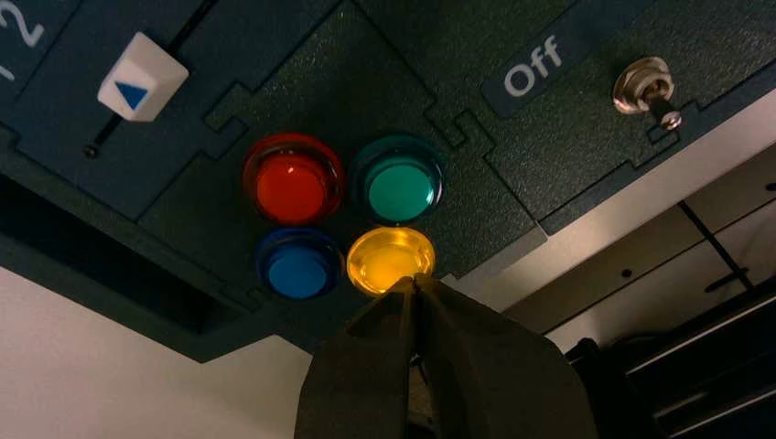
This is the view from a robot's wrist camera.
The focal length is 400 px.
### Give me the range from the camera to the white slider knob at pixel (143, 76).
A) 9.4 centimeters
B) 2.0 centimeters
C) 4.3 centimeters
A

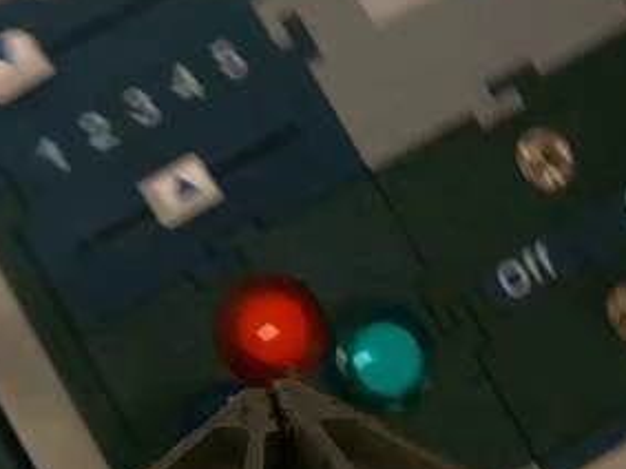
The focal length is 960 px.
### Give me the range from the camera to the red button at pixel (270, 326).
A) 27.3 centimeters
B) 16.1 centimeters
A

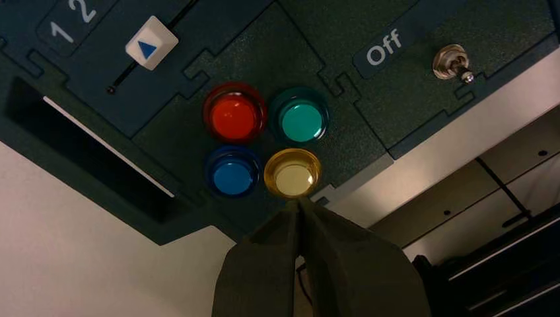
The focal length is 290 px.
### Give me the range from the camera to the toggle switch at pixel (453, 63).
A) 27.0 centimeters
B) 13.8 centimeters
B

